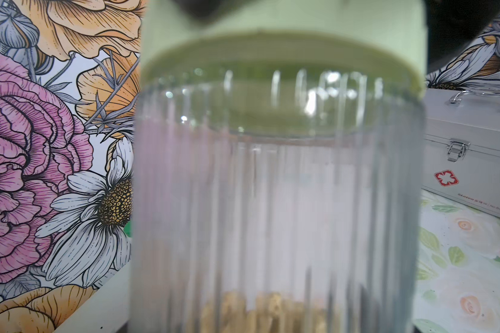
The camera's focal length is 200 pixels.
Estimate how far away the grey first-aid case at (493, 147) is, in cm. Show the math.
Real size ≈ 21.0 cm
Edges: (487, 212), (498, 99)
Size in the image = √((498 - 487)² + (212 - 99)²) = 114 px
Distance = focal length × real size / size in the image = 200 × 21.0 / 114 = 36.8 cm
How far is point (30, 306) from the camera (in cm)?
37.0
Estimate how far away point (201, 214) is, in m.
0.073
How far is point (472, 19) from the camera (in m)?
0.088
